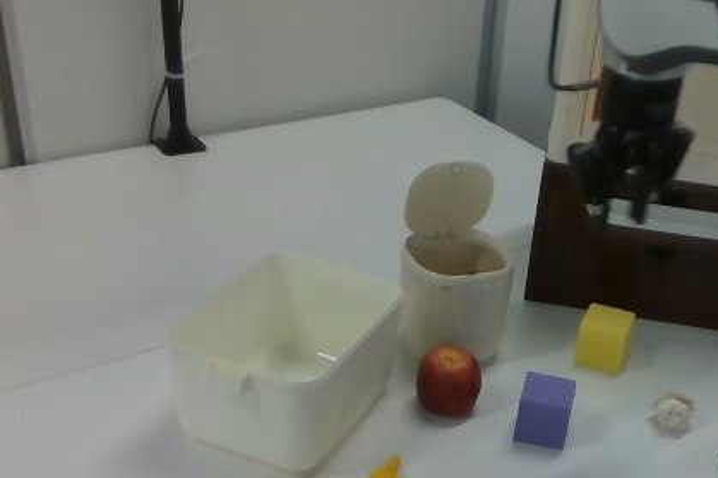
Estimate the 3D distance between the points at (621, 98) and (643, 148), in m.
0.073
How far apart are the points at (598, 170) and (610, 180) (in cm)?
2.2
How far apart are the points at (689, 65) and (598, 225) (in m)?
0.189
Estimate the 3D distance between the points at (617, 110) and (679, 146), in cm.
10.2
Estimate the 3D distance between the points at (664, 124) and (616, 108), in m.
0.048
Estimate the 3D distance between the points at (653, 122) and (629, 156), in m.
0.047
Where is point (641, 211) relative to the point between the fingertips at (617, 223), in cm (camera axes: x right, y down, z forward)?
2.4, -1.2, -0.6
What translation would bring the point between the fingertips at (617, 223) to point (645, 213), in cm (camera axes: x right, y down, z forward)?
2.8, -1.0, -0.6
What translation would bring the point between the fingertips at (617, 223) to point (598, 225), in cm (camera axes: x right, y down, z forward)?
-2.2, 0.4, -2.2
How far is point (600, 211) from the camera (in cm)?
105.7
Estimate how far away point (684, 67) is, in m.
0.942
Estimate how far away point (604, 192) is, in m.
1.037
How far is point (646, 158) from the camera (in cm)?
103.5
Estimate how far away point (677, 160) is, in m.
1.056
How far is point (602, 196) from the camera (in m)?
1.039
